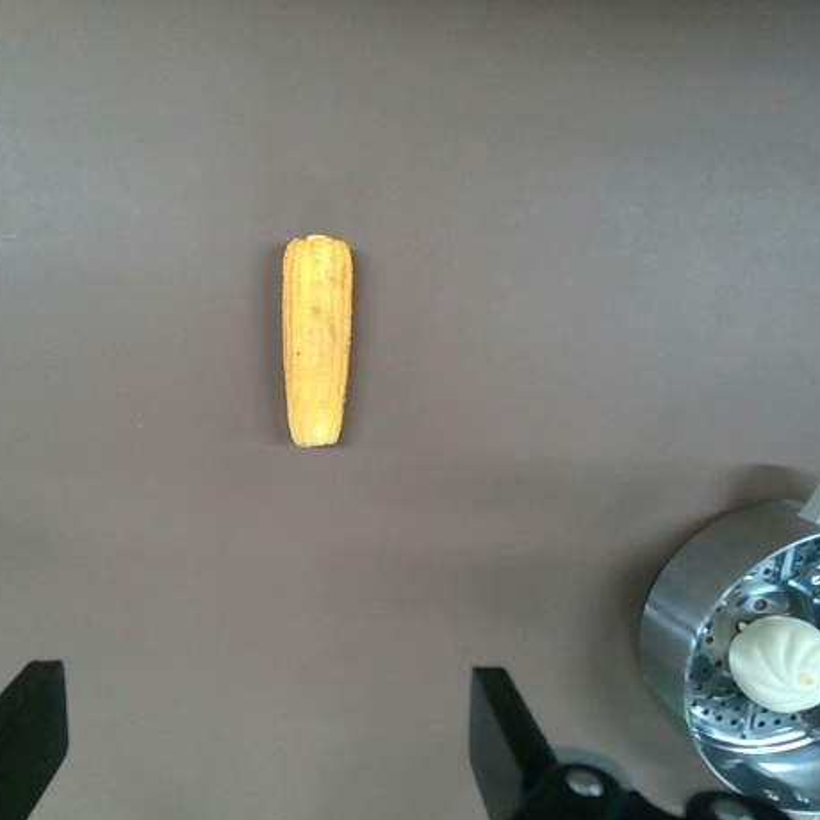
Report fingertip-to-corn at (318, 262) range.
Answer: 14.7 in
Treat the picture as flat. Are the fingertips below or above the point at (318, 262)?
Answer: below
